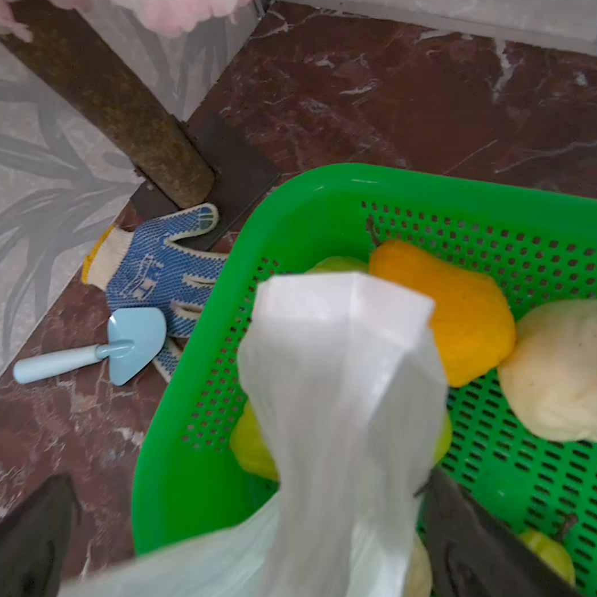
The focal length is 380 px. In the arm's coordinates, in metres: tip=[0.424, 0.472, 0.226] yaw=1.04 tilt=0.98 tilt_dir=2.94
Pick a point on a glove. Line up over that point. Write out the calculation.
Glove: at (156, 272)
Where the gripper would land: (379, 478)
Gap right in the picture ≈ -0.205 m
Gap up in the picture ≈ 0.183 m
Picture right, in the arm's axes = (cos(yaw), sin(yaw)) = (cos(1.04), sin(1.04)) = (0.506, 0.862)
Picture up, in the arm's axes = (-sin(yaw), cos(yaw)) = (-0.862, 0.506)
Move = gap right × picture right + gap up × picture up = -0.205 × (0.506, 0.862) + 0.183 × (-0.862, 0.506) = (-0.261, -0.084) m
New position = tip + move = (0.424, 0.472) + (-0.261, -0.084) = (0.163, 0.388) m
Distance to move = √((-0.261)² + (-0.084)²) = 0.274 m
Lined up before moving (within 0.02 m)? 0.274 ≥ 0.02, so no
